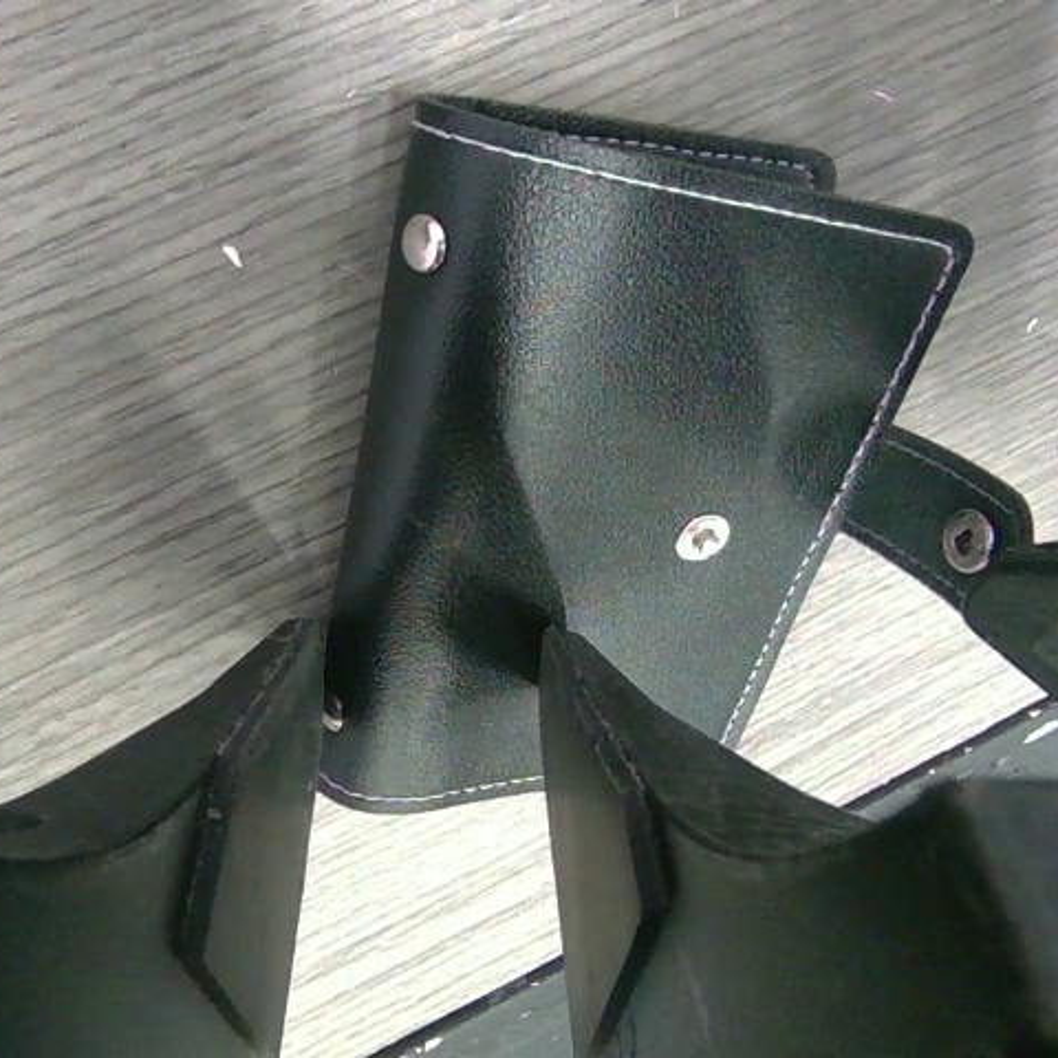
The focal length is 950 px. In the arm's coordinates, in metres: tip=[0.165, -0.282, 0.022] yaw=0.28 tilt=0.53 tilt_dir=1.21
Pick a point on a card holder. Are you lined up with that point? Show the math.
Card holder: pixel (633, 397)
Where the gripper would land: (422, 649)
Error right in the image ≈ 0.026 m
Error up in the image ≈ 0.041 m
Image right, in the arm's axes = (cos(yaw), sin(yaw)) = (cos(0.28), sin(0.28)) = (0.961, 0.276)
Image up, in the arm's axes = (-sin(yaw), cos(yaw)) = (-0.276, 0.961)
Move = error right × image right + error up × image up = 0.026 × (0.961, 0.276) + 0.041 × (-0.276, 0.961) = (0.014, 0.047) m
Target = tip + move = (0.165, -0.282) + (0.014, 0.047) = (0.179, -0.235) m
Distance to move = √(0.014² + 0.047²) = 0.049 m
Lined up (within 0.02 m)? 0.049 ≥ 0.02, so no
